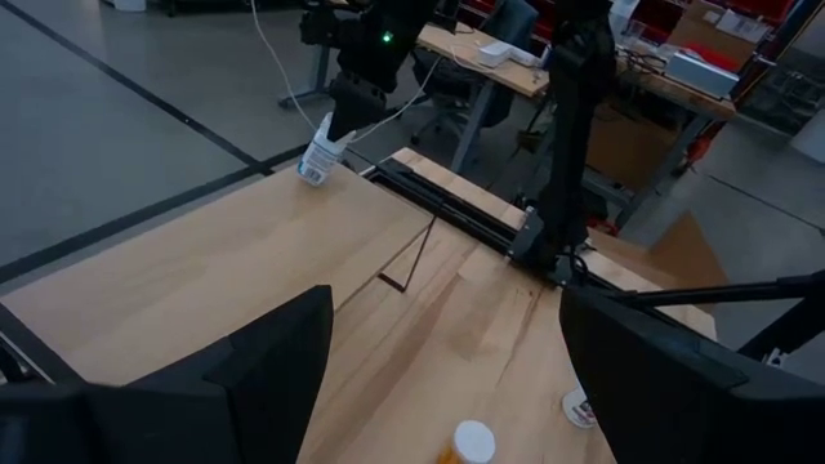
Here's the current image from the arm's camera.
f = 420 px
Along the camera's left-right direction, which way would the white bottle @ (x=322, y=156) have to move to get closer to the white cap @ (x=473, y=440): right or left?
=> right
To crop the white cap @ (x=473, y=440) out of this picture while leaving the white bottle @ (x=322, y=156) in, which edge, right or left, should the crop come from?
=> right
